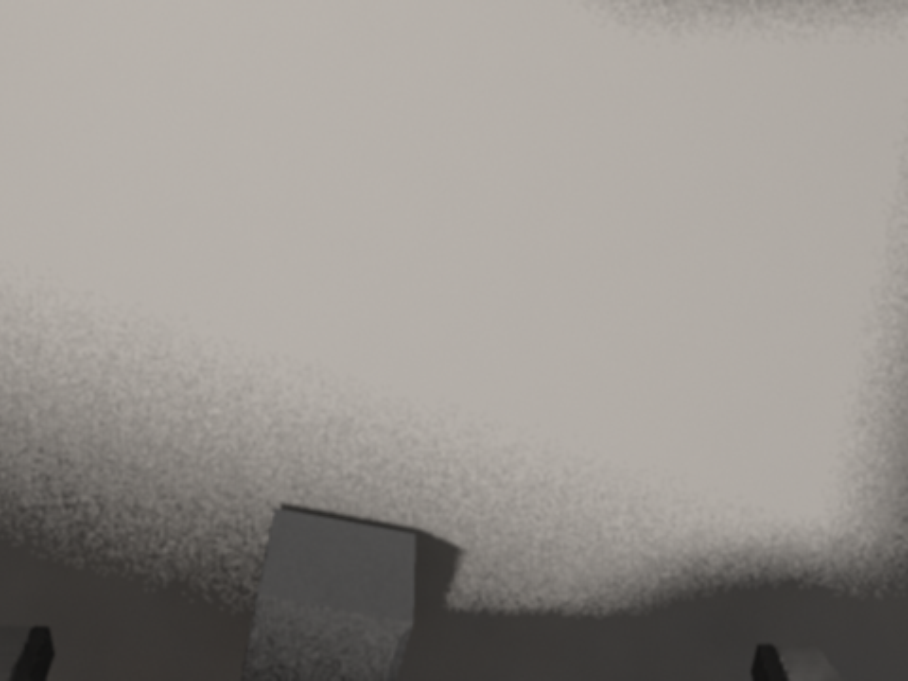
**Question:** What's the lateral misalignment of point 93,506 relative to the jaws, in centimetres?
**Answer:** The lateral move that lines the hand up with point 93,506 is 3.9 centimetres left.

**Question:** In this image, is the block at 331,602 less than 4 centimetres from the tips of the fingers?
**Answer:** yes

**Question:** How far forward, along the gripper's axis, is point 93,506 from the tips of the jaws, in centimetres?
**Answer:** Depth-wise, along the approach, point 93,506 lies in front of the fingers by 0.9 centimetres.

